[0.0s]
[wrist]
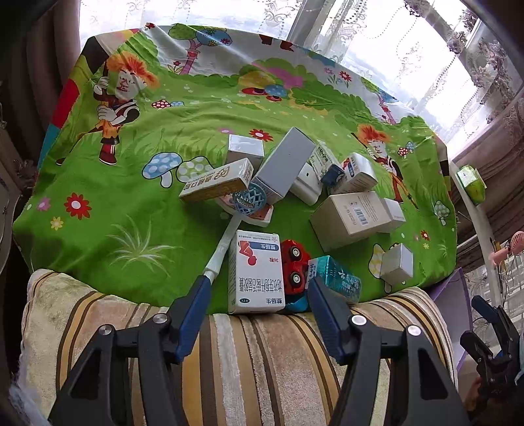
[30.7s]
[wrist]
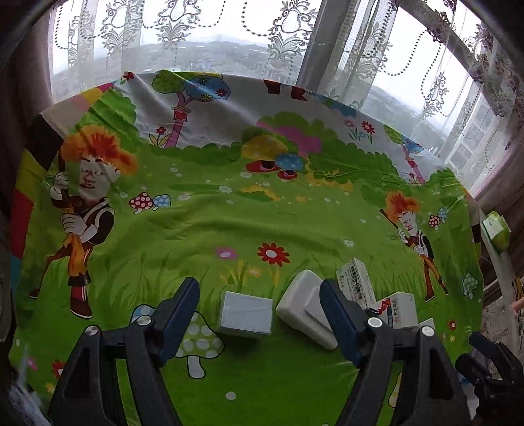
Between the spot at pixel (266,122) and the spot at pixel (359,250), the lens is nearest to the spot at pixel (359,250).
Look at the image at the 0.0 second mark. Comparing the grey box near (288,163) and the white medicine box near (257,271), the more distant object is the grey box.
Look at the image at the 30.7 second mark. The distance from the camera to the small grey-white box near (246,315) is 15.8 cm.
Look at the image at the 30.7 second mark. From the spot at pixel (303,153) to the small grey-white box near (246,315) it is 33.1 cm.
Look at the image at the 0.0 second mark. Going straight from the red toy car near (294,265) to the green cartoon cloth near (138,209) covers 16.6 cm.
